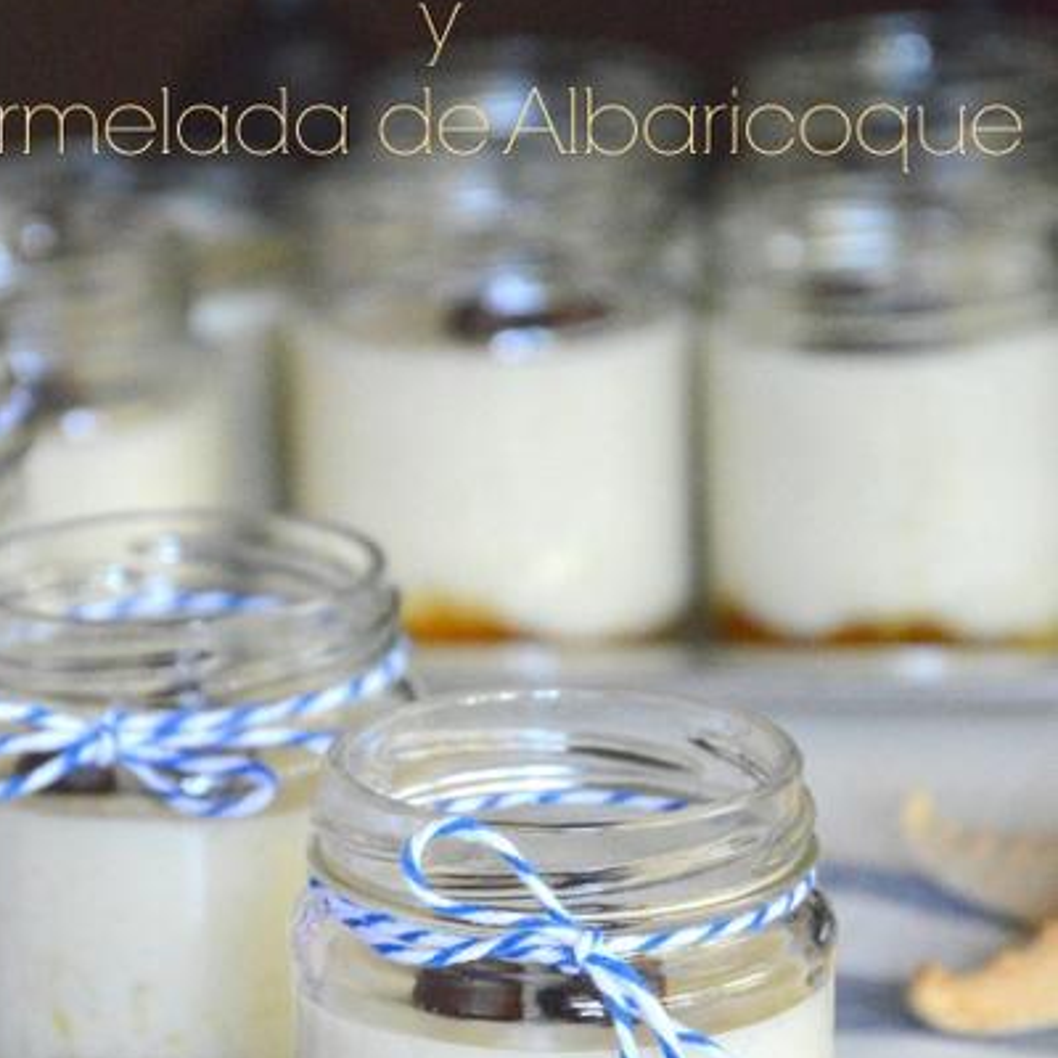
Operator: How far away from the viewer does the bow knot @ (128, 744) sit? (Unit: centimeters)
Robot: 61.8 centimeters
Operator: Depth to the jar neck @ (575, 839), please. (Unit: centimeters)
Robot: 56.3 centimeters
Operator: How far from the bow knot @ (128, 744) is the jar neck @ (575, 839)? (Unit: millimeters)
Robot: 78 millimeters
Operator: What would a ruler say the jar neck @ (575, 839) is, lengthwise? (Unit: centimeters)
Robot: 5.8 centimeters
